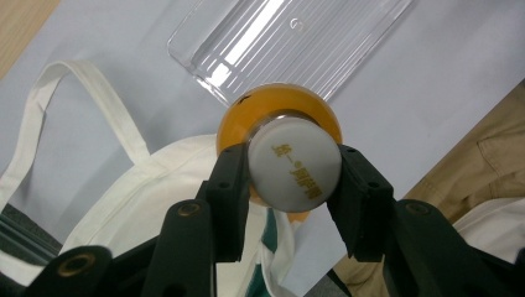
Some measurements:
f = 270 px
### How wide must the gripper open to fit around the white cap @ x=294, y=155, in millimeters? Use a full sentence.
The span of the white cap @ x=294, y=155 from edge to edge is 31 millimeters.

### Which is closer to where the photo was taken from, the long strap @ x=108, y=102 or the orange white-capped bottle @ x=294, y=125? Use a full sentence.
Checking the long strap @ x=108, y=102 against the orange white-capped bottle @ x=294, y=125, the one with less depth is the orange white-capped bottle.

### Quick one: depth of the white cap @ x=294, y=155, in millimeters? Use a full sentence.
The range from the camera to the white cap @ x=294, y=155 is 89 millimeters.

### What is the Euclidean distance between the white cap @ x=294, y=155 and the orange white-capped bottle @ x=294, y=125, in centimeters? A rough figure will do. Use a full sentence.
The white cap @ x=294, y=155 and the orange white-capped bottle @ x=294, y=125 sit about 1 centimeter from each other.

